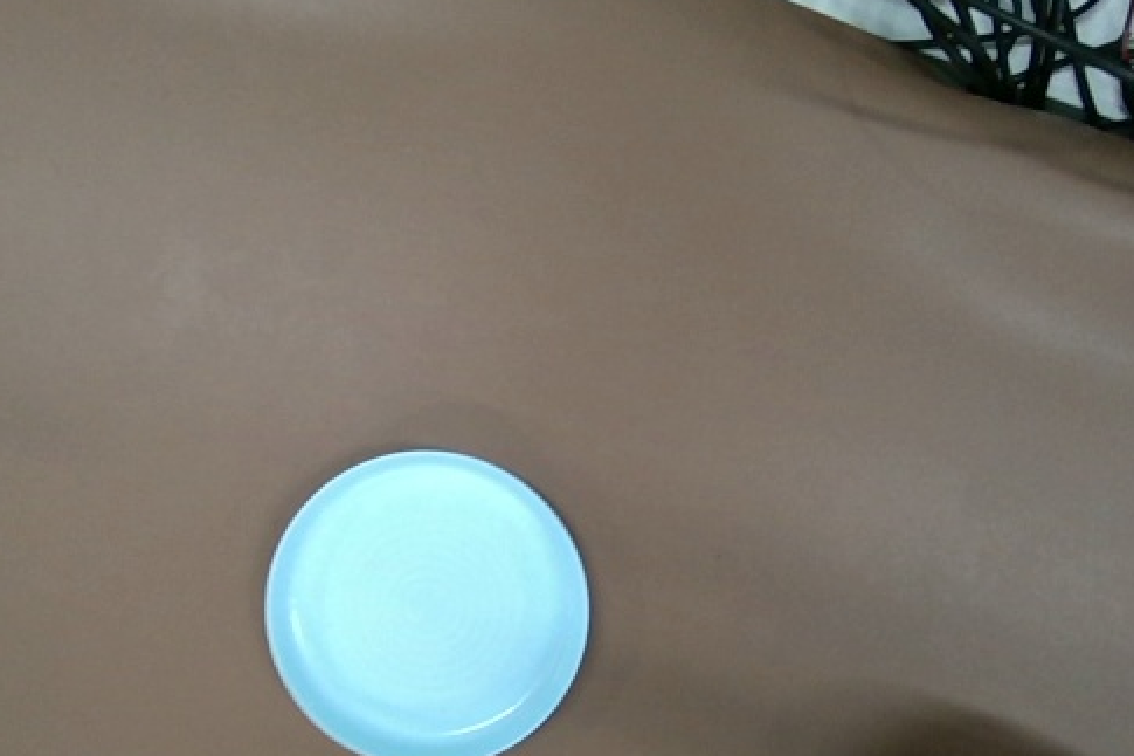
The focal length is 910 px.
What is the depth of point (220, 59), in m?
0.52
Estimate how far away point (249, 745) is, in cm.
55.1
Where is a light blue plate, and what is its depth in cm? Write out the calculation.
Pixel: (429, 586)
Opposite edges: (267, 610), (588, 610)
Size in the image = 588 − 267 = 321 px
True size ≈ 18.5 cm
Distance from the camera = focal length × true size / size in the image = 910 × 18.5 / 321 = 52.4 cm
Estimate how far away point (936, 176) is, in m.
0.50
